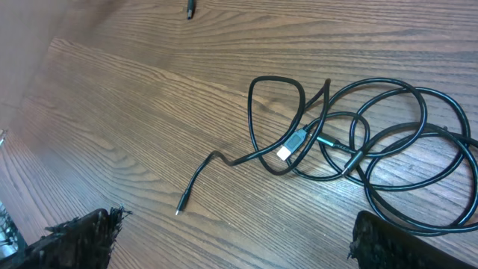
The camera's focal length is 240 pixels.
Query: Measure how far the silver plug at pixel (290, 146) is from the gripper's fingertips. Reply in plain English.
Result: Looks like 19.2cm.
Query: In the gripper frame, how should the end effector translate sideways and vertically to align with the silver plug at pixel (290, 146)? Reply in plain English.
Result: Move the gripper 6.0cm to the right and 5.6cm down.
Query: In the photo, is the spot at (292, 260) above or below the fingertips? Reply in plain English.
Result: In the photo, the spot at (292, 260) is below the fingertips.
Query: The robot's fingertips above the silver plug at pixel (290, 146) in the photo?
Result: No.
